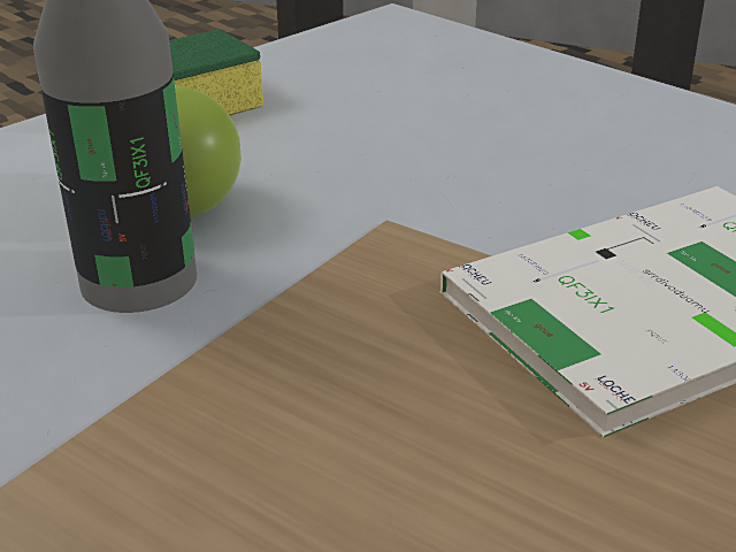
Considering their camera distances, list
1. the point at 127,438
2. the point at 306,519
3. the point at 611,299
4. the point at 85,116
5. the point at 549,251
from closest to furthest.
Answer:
the point at 306,519 → the point at 127,438 → the point at 85,116 → the point at 611,299 → the point at 549,251

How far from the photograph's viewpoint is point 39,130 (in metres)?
0.686

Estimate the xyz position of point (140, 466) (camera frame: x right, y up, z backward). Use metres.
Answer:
(-0.090, -0.076, -0.401)

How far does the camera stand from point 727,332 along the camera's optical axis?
17.80 inches

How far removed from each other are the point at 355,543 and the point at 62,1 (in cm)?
25.5

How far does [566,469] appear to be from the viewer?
1.306ft

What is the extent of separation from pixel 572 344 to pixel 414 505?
4.37 inches

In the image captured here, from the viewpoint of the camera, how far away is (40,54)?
17.21 inches

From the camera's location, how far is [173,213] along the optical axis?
484 mm

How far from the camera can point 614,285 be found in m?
0.485

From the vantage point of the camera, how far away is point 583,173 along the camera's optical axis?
2.034ft

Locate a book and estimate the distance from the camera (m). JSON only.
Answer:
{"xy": [651, 305], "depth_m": 0.471}

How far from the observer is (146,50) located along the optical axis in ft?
1.440

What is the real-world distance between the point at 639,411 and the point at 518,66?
16.28 inches

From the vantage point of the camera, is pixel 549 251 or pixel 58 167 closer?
pixel 58 167

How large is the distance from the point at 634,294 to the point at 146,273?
232 millimetres

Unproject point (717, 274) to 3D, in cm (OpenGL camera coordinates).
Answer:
(16.7, 0.1, -49.3)

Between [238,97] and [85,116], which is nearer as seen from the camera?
[85,116]
